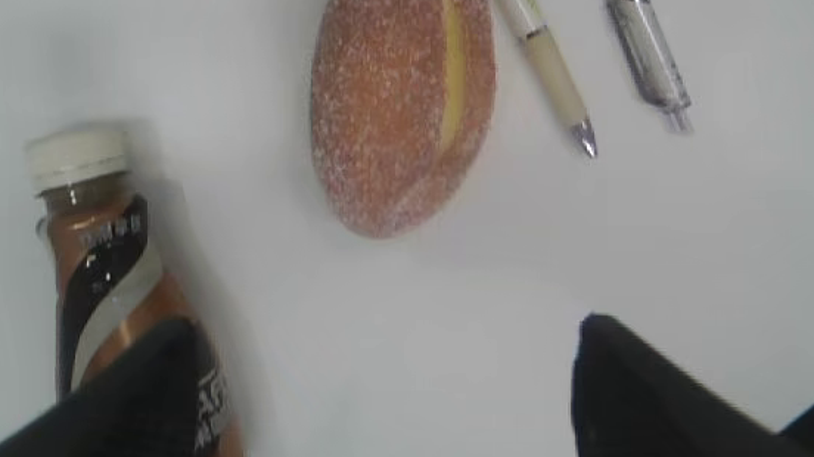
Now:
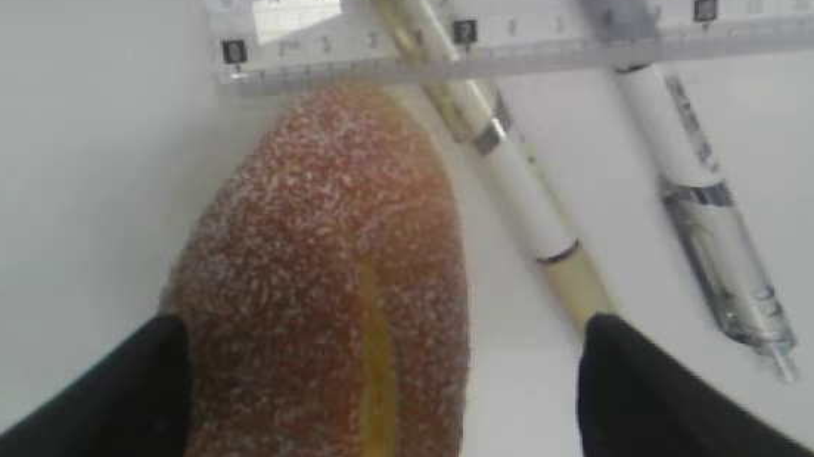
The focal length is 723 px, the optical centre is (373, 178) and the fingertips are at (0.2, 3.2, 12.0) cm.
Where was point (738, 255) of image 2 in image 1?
[653, 37]
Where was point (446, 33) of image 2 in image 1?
out of view
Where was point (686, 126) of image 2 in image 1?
out of view
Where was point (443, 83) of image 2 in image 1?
out of view
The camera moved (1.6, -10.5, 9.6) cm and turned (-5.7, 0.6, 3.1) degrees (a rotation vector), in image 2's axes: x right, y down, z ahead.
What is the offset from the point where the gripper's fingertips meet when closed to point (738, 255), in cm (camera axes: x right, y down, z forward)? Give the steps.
Same point in image 1: (653, 37)
Lens distortion: small
With the camera's turn undone = (653, 37) rotated by (5.7, -0.6, -3.1) degrees = (641, -54)
Parallax in y = -54 − 255 = -309 px
Pixels from centre = -54 − 178 = -232 px
Depth = (focal length × move down − pixels from centre × move ahead) / parallax = (723 × (-10.5) − (-232) × 9.6) / (-309) = (-7591.5 − (-2227.2)) / (-309) = -5364.3 / (-309) = 17.4 cm
Right of the camera = (x − centre x) × depth / focal length = (738 − 373) × 17.4 / 723 = 8.8 cm
Down from the camera = (y − centre y) × depth / focal length = (255 − 178) × 17.4 / 723 = 1.9 cm
Offset = (right, down, depth) − fingertips = (8.8, 1.9, 17.4) − (0.2, 3.2, 12.0) = (8.6, -1.3, 5.4) cm
Between the fingers? no
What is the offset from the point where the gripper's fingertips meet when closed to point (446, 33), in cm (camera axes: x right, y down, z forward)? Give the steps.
Same point in image 1: out of view, so can't triangulate
Estimated depth ≈ 15.7 cm
Right of the camera = (x − centre x) × depth / focal length = (446 − 373) × 15.7 / 723 = 1.6 cm
Down from the camera = (y − centre y) × depth / focal length = (33 − 178) × 15.7 / 723 = -3.1 cm
Offset = (right, down, depth) − fingertips = (1.6, -3.1, 15.7) − (0.2, 3.2, 12.0) = (1.4, -6.3, 3.7) cm
Between the fingers? no
